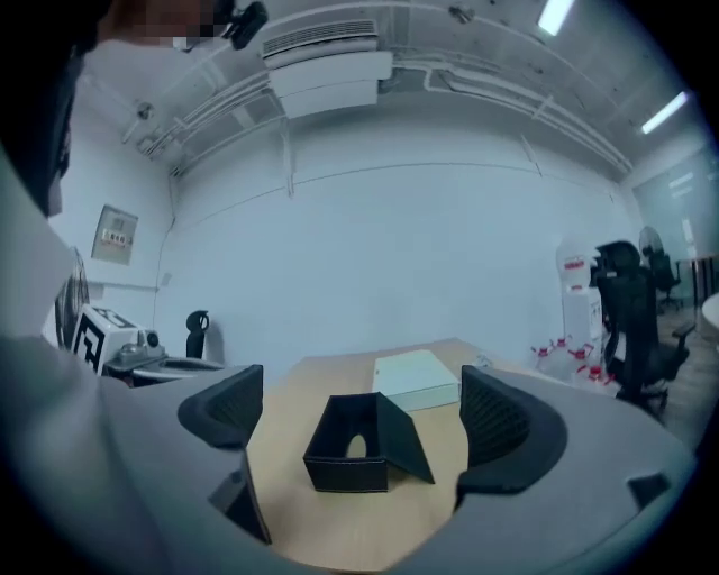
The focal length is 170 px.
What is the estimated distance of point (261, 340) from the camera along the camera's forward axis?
3.874 feet

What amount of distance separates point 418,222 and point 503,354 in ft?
3.870

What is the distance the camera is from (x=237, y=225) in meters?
1.301

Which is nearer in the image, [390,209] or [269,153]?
[390,209]

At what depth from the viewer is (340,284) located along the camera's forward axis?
115.5 cm

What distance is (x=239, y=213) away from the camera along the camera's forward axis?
131.1 cm

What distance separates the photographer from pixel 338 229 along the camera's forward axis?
1.198 meters

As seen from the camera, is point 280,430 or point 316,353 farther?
point 316,353

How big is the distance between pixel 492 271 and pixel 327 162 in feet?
5.228

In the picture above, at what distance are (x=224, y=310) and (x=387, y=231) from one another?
1.489 m

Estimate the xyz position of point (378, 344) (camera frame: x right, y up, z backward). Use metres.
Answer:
(0.129, -0.393, -1.091)

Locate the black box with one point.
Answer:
[351,447]

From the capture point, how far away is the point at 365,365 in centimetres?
81.6

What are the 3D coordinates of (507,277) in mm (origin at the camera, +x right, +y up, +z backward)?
(1120, 54, -1044)

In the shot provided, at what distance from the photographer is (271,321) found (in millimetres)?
1184

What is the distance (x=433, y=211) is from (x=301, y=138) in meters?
1.459

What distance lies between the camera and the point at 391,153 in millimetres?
1228
